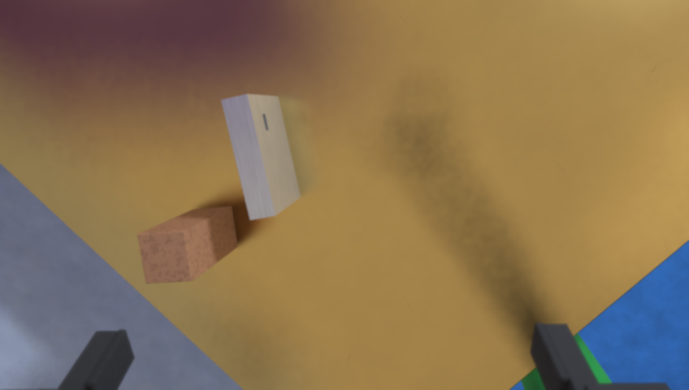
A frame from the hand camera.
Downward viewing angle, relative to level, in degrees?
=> 77°
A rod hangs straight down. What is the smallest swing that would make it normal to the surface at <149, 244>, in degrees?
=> 0°
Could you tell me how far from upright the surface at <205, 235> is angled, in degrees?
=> 0°
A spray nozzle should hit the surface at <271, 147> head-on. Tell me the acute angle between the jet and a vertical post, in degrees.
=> 90°
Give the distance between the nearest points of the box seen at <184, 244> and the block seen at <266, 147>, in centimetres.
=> 5.2 centimeters
